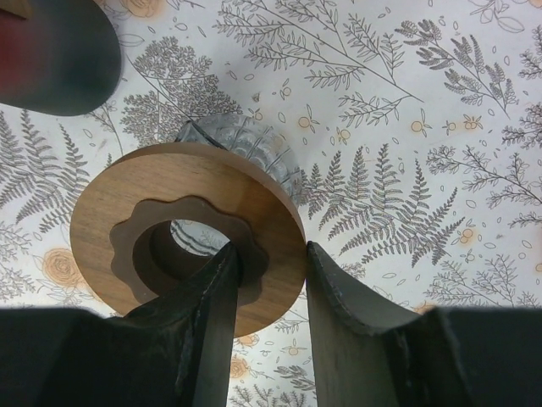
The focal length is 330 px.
closest to lens, pixel (157, 308) or pixel (282, 120) ... pixel (157, 308)
pixel (428, 120) rearward offset from pixel (20, 360) (millimeters) ... 227
viewer distance to pixel (456, 243) (millimeters) ... 289
